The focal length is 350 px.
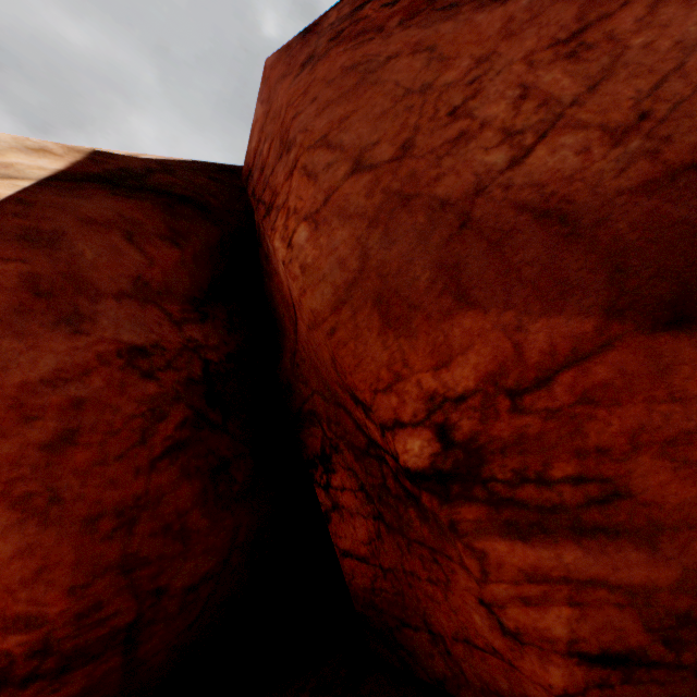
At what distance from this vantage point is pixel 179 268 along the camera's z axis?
199 inches

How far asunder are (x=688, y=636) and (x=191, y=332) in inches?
248

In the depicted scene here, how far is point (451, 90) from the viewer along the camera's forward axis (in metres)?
4.09

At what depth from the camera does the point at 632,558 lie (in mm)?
2871

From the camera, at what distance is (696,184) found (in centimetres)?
267

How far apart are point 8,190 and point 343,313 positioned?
171 inches

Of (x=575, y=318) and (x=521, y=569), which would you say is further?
(x=521, y=569)

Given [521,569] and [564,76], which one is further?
[564,76]

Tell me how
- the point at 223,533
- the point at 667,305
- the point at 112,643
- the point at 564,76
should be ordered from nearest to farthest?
1. the point at 667,305
2. the point at 564,76
3. the point at 112,643
4. the point at 223,533

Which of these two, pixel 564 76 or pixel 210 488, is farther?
pixel 210 488

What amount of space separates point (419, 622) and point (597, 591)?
2682 millimetres

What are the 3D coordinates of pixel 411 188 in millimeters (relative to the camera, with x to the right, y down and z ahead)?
(709, -1806, 3945)

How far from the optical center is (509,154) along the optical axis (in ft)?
11.4

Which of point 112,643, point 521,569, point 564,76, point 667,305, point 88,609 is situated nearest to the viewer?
point 667,305

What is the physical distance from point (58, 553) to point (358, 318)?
405 centimetres

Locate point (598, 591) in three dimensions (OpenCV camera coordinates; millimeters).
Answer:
(2115, 2060, 2949)

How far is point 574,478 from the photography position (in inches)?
110

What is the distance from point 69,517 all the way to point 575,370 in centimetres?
519

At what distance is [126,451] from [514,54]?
21.2ft

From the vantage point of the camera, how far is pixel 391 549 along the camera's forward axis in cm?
489

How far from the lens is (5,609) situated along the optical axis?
11.5ft

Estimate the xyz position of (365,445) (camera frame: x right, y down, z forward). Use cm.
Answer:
(23, 135, 483)

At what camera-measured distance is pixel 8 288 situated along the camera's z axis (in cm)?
392
